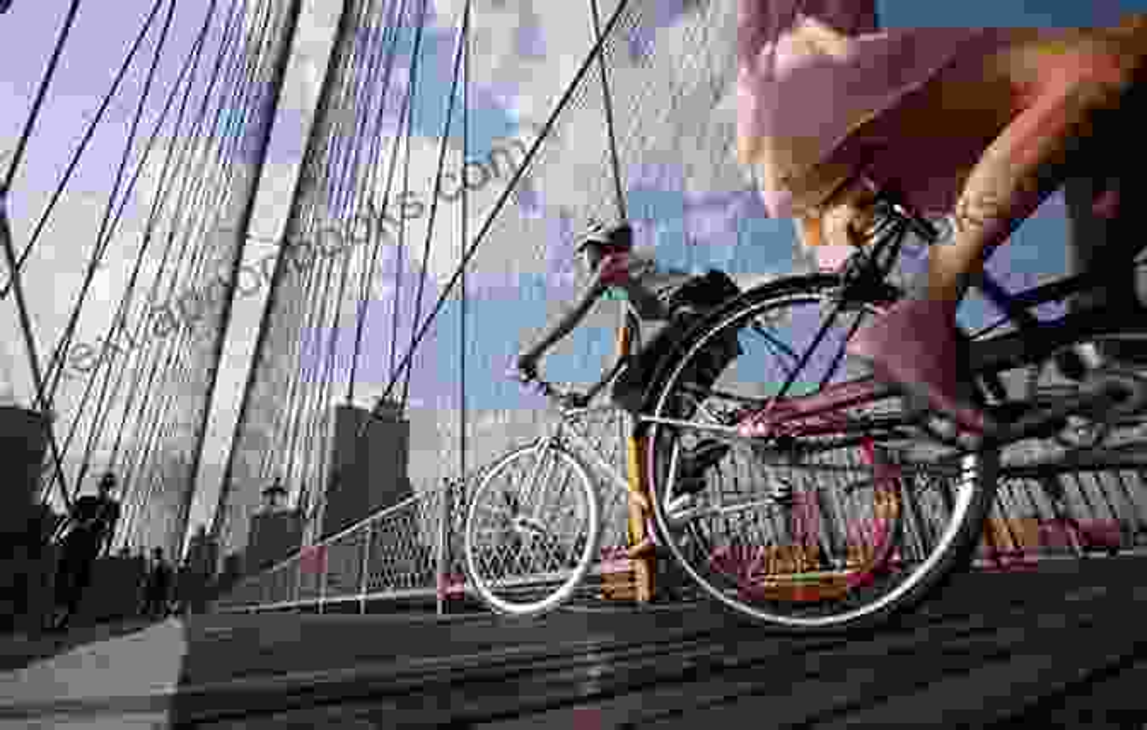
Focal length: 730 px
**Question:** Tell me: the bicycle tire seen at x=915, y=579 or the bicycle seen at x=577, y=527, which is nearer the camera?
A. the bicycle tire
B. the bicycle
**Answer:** A

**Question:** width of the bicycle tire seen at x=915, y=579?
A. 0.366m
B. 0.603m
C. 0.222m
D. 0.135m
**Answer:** B

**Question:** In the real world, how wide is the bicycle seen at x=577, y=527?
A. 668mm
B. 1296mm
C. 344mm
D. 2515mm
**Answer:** A

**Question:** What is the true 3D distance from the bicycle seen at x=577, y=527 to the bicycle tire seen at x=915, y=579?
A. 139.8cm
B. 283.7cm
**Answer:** A

